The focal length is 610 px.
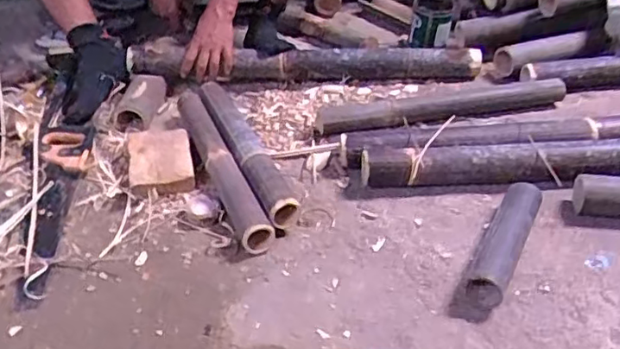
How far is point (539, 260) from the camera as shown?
3.138ft

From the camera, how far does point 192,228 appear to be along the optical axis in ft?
3.430

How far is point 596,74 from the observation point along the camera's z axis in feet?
4.501

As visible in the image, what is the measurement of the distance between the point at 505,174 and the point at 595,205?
0.158 metres

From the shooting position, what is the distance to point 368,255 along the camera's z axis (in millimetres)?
988

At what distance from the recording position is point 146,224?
1.055 metres

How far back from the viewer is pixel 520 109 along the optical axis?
4.366 ft

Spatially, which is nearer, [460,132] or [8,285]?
[8,285]

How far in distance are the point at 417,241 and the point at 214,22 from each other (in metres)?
0.696

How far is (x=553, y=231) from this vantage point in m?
1.004

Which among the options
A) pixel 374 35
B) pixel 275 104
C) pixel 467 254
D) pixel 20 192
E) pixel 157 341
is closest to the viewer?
pixel 157 341

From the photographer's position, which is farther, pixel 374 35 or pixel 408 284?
pixel 374 35

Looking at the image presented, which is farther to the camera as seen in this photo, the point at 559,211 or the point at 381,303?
the point at 559,211

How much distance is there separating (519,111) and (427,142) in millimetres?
327

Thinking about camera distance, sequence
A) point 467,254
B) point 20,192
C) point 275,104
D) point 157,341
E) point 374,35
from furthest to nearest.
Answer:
1. point 374,35
2. point 275,104
3. point 20,192
4. point 467,254
5. point 157,341

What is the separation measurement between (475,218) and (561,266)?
0.552 feet

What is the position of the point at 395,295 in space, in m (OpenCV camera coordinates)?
(0.128, 0.182, 0.917)

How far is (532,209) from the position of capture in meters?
0.999

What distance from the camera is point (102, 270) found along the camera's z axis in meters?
0.965

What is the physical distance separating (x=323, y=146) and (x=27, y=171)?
22.27 inches

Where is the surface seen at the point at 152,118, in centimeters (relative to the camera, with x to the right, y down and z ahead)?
(-33.4, -11.8, 129.3)

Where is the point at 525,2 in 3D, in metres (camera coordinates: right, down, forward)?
(0.530, -0.424, 1.502)

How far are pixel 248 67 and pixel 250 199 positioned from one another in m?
0.455
